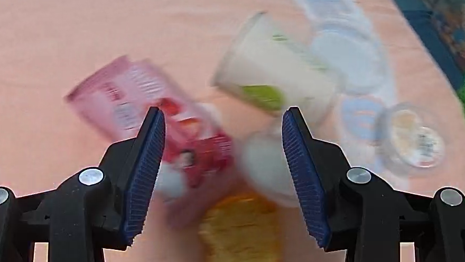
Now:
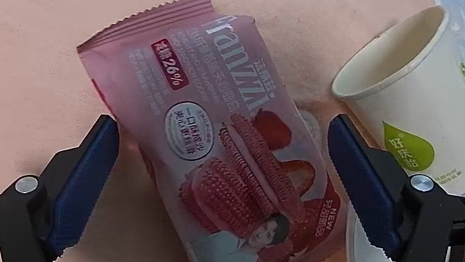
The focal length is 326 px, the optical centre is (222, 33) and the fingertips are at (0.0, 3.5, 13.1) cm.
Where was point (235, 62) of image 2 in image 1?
[144, 80]
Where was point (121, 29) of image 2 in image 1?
[86, 84]
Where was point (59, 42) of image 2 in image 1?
[52, 103]
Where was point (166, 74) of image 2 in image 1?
[112, 96]
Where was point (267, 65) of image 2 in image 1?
[160, 77]
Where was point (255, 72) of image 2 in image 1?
[154, 82]
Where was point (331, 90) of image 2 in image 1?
[215, 84]
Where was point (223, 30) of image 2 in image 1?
[135, 68]
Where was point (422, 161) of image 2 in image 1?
[279, 99]
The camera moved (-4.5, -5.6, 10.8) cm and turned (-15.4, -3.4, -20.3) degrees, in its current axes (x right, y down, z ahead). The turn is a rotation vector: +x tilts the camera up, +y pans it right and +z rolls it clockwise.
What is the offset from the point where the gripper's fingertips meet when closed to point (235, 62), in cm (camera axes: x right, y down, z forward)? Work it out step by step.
In image 1: (144, 80)
Lens distortion: small
Corrected for the turn = (144, 80) rotated by (15.4, 3.4, 20.3) degrees = (167, -33)
Parallax in y = -33 − 62 = -95 px
Pixels from centre = -33 − 33 = -66 px
Depth = (focal length × move down − pixels from centre × move ahead) / parallax = (326 × (-5.6) − (-66) × 10.8) / (-95) = (-1825.6 − (-712.8)) / (-95) = -1112.8 / (-95) = 11.7 cm
Right of the camera = (x − centre x) × depth / focal length = (235 − 222) × 11.7 / 326 = 0.5 cm
Down from the camera = (y − centre y) × depth / focal length = (62 − 33) × 11.7 / 326 = 1.0 cm
Offset = (right, down, depth) − fingertips = (0.5, 1.0, 11.7) − (0.0, 3.5, 13.1) = (0.5, -2.5, -1.4) cm
Between the fingers? no
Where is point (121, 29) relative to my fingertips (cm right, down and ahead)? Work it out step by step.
In image 1: (86, 84)
Lens distortion: significant, but it mostly cancels in the depth
Corrected for the turn = (86, 84) rotated by (15.4, 3.4, 20.3) degrees = (113, -49)
Parallax in y = -49 − 29 = -78 px
Pixels from centre = -49 − 33 = -82 px
Depth = (focal length × move down − pixels from centre × move ahead) / parallax = (326 × (-5.6) − (-82) × 10.8) / (-78) = (-1825.6 − (-885.6)) / (-78) = -940 / (-78) = 12.1 cm
Right of the camera = (x − centre x) × depth / focal length = (121 − 222) × 12.1 / 326 = -3.7 cm
Down from the camera = (y − centre y) × depth / focal length = (29 − 33) × 12.1 / 326 = -0.1 cm
Offset = (right, down, depth) − fingertips = (-3.7, -0.1, 12.1) − (0.0, 3.5, 13.1) = (-3.7, -3.6, -1.0) cm
Between the fingers? no
